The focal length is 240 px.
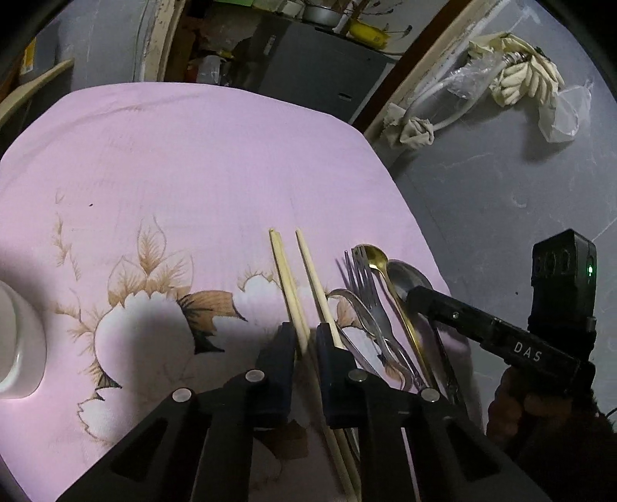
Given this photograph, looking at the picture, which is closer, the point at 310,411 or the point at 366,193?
the point at 310,411

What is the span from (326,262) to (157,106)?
0.701 feet

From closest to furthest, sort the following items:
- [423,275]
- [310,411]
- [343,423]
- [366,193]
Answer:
[343,423] → [310,411] → [423,275] → [366,193]

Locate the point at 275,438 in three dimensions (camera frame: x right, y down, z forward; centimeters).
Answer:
(-1.4, 8.0, 9.1)

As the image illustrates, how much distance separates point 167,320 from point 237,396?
54mm

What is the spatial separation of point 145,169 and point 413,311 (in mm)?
224

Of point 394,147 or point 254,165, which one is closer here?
point 254,165

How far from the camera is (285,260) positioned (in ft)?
0.47

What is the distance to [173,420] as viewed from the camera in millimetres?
50

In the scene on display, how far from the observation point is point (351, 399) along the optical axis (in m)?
0.07

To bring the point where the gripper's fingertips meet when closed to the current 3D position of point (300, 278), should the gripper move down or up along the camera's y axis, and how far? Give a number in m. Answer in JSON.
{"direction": "up", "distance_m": 0.029}

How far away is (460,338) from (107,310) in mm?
274

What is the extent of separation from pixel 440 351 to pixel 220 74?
1620 millimetres

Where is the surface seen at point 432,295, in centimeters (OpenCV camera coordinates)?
(9.3, 1.9, 15.4)

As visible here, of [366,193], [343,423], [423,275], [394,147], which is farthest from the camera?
[394,147]

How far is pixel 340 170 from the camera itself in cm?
22.7

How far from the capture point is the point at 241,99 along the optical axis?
21.9 cm

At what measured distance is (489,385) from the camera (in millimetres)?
456

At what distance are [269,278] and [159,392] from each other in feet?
0.28

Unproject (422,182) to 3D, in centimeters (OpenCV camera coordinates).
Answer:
(39.0, -28.8, 68.6)

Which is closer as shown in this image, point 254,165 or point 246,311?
point 246,311

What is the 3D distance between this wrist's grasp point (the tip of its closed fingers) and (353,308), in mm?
39

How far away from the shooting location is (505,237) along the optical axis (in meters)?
0.45

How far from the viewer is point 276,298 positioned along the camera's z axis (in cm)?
13.0

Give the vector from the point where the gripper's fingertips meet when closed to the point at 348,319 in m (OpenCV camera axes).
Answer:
(0.027, -0.003, 0.015)

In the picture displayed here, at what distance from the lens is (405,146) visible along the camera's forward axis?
0.58 m

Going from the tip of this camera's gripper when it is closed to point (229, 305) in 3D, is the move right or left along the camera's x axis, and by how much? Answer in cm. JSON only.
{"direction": "left", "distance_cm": 3.8}
